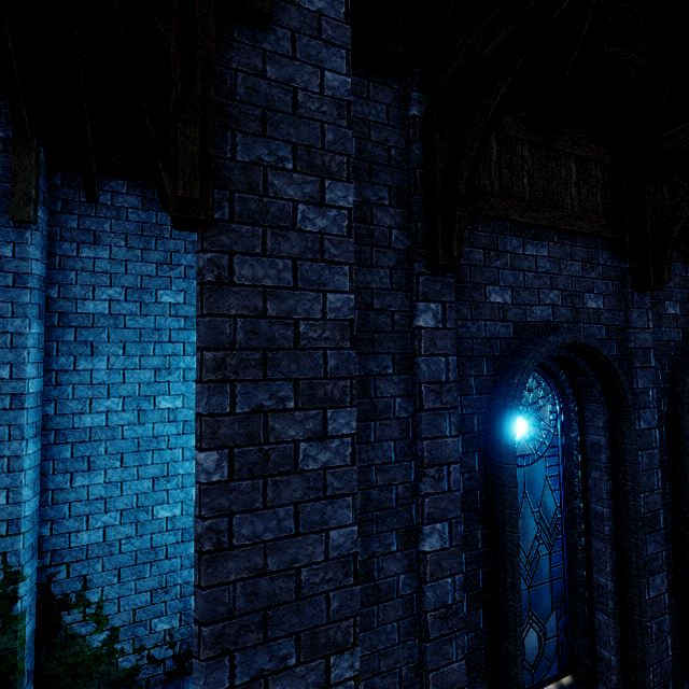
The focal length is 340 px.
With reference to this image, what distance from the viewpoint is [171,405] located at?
5.05 m

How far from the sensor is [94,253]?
4797 mm

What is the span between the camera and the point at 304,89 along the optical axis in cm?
231

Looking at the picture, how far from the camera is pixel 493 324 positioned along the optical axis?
3451 millimetres

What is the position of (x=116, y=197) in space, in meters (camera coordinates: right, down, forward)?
(-3.26, -2.10, 4.93)

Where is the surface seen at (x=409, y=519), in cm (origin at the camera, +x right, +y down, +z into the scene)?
(57, 152, 299)

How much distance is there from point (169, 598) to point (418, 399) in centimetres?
481

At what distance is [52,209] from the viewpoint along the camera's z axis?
15.3ft

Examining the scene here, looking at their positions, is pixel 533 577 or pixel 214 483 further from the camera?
pixel 533 577

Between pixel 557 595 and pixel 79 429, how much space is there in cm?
640

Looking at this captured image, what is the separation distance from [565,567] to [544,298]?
3272mm

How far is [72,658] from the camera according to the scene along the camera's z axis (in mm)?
4480

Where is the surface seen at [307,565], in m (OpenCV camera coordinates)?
(-0.23, 1.38, 2.15)

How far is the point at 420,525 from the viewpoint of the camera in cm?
299

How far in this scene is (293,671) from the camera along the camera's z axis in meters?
2.09

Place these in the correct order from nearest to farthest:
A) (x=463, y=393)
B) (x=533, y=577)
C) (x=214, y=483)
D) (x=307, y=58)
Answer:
(x=214, y=483)
(x=307, y=58)
(x=463, y=393)
(x=533, y=577)

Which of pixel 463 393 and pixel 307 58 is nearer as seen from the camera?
pixel 307 58

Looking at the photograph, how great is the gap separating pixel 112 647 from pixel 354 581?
15.5ft

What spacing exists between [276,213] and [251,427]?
1.35 metres

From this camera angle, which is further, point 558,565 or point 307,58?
point 558,565

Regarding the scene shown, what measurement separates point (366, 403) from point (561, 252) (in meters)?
2.88

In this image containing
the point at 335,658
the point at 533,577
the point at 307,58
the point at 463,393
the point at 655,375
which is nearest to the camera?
the point at 335,658

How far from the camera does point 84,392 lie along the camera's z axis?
4676 mm
